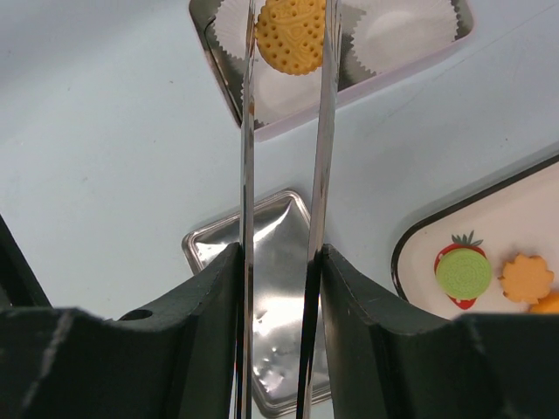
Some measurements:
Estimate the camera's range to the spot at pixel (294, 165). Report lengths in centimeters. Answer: 30.7 cm
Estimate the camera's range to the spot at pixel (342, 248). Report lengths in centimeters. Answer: 31.0 cm
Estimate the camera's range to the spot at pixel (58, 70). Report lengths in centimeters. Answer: 31.7 cm
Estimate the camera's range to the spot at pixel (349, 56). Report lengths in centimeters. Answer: 27.8 cm
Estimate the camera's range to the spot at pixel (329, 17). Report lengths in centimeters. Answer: 18.6 cm
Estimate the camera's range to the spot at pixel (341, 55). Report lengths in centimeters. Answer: 28.0 cm
